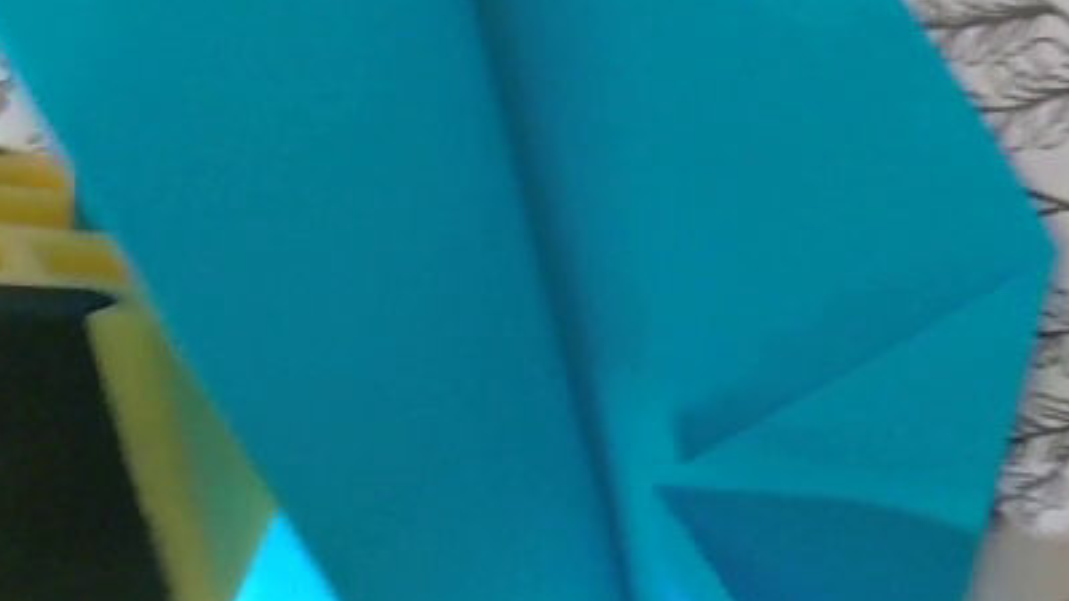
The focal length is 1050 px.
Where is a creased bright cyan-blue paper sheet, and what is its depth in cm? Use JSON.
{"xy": [594, 257], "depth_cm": 10.5}
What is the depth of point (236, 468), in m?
0.097
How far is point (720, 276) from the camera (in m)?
0.100
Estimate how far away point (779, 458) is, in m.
0.101
